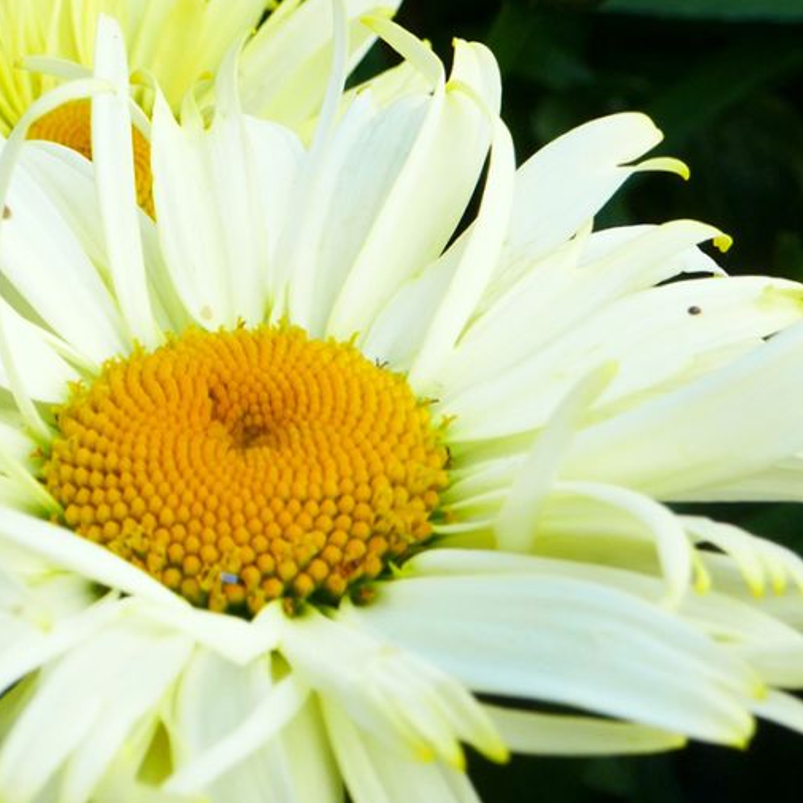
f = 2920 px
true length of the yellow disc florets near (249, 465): 2.6 centimetres.
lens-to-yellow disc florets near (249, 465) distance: 19.6 centimetres.
